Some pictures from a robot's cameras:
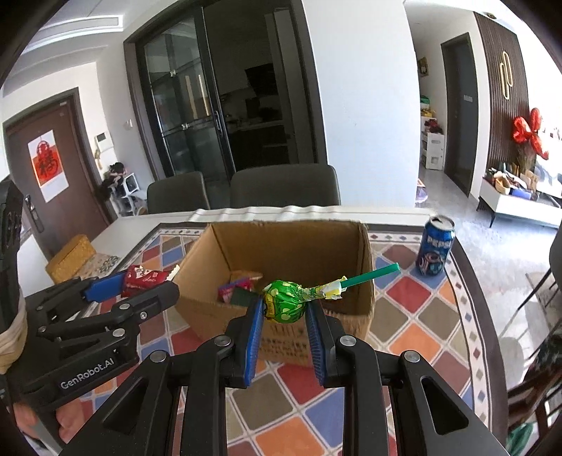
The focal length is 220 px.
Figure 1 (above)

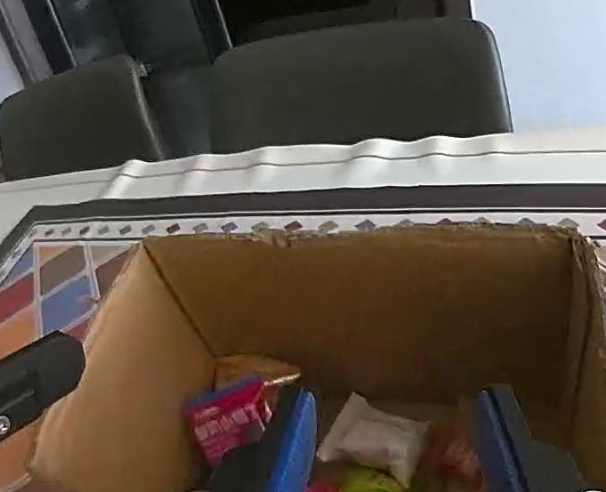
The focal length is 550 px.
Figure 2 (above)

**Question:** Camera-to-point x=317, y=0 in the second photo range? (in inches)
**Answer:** Around 125 inches.

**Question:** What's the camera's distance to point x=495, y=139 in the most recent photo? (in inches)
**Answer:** Roughly 22 inches.

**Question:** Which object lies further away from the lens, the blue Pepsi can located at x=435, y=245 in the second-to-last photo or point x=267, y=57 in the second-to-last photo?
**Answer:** Point x=267, y=57 in the second-to-last photo is deeper.

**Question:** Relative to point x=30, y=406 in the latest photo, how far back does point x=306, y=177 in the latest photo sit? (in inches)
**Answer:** Approximately 18 inches.

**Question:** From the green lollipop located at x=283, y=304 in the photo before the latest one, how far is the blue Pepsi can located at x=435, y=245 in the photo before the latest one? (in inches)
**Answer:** It's about 13 inches.

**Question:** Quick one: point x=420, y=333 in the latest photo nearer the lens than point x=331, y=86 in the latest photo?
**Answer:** yes

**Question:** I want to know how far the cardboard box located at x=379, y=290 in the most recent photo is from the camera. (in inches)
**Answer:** 11 inches from the camera.

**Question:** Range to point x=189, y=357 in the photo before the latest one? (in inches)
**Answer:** Maybe 3 inches.

